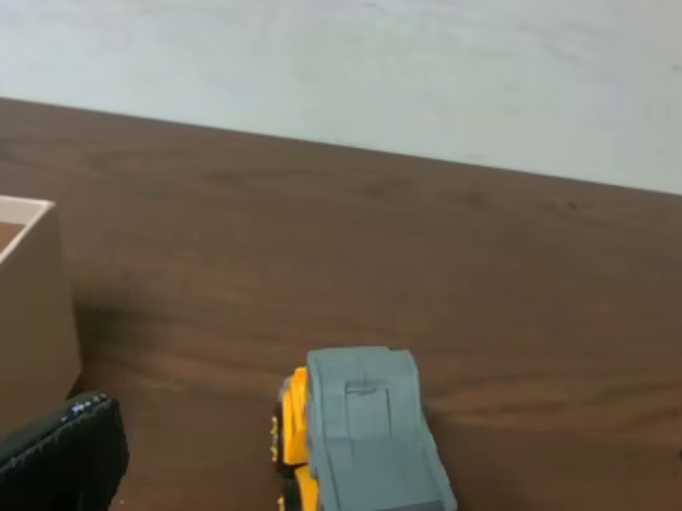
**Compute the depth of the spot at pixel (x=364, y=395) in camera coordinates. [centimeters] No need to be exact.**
24 cm

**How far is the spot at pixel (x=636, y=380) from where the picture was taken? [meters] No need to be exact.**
0.36 m

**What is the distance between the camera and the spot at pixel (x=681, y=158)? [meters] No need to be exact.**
0.59 m

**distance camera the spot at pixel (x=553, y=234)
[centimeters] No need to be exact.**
51 cm

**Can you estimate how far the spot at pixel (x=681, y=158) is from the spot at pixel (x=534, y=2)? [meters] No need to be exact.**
0.23 m

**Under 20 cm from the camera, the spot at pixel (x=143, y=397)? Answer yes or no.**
no

